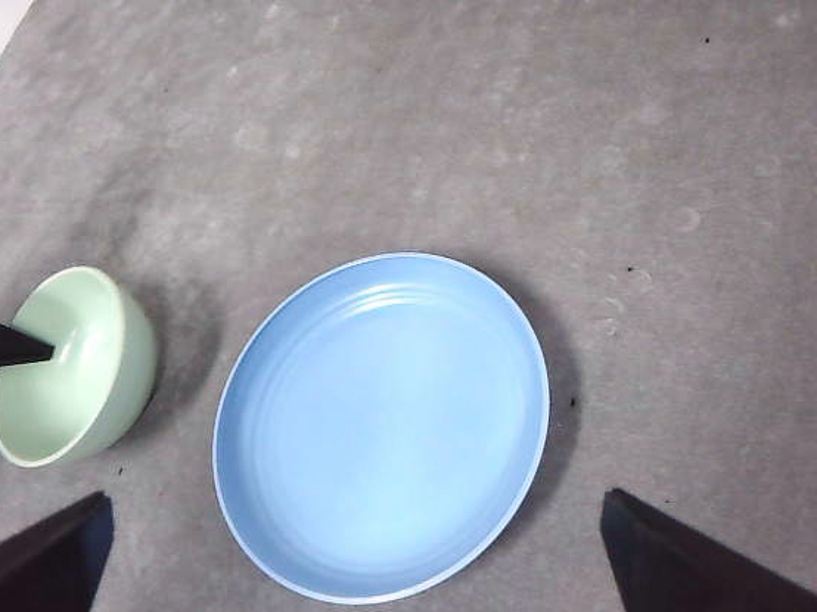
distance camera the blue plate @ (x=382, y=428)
37.7 cm
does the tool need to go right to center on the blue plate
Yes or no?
Yes
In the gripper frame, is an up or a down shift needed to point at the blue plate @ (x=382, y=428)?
Down
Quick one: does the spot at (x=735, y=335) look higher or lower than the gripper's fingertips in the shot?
Higher
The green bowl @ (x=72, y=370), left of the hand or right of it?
Left
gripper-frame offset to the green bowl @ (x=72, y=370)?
21.3 cm to the left / 12.3 cm down / 35.9 cm forward
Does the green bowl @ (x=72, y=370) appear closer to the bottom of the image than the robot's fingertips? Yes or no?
No
